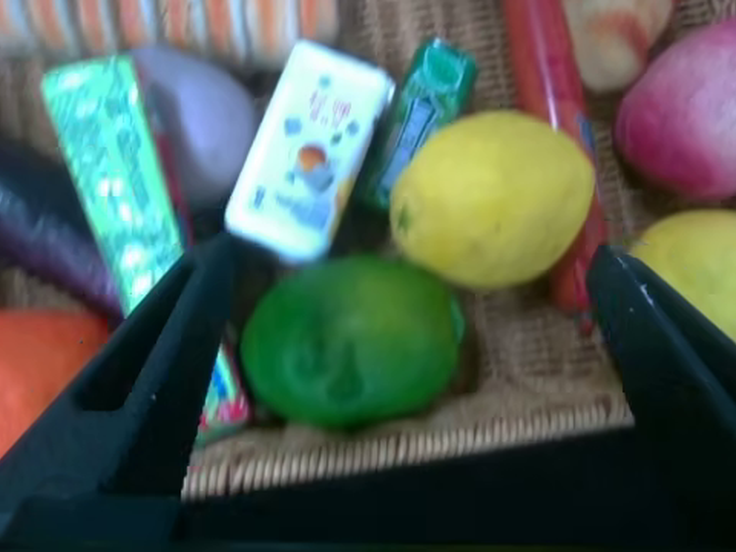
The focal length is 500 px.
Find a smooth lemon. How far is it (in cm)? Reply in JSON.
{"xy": [492, 195], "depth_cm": 16.8}
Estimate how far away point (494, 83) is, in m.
0.244
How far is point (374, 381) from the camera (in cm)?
16.6
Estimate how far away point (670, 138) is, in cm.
19.7
